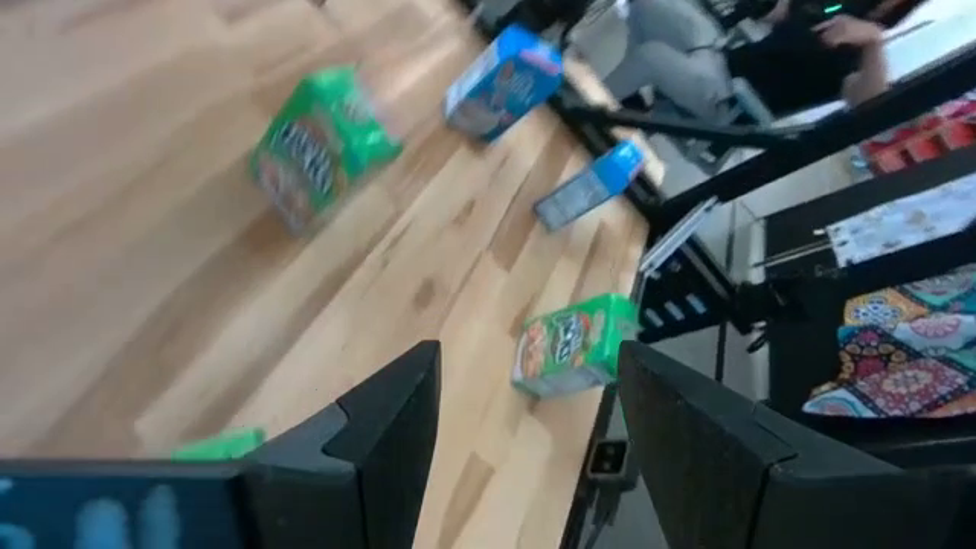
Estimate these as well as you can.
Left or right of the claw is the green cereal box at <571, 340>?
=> Right.
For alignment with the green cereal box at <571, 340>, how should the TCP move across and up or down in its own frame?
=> 2.5 in right, 6.3 in down.
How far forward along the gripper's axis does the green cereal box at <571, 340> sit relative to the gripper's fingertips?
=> Approx. 12.8 in.
